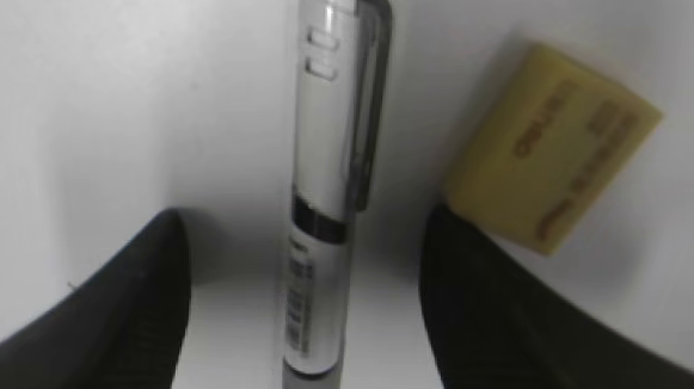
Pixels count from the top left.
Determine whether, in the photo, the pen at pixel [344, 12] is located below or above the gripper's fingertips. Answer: above
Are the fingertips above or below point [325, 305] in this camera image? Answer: above
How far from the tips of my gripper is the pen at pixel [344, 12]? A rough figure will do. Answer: 55 millimetres
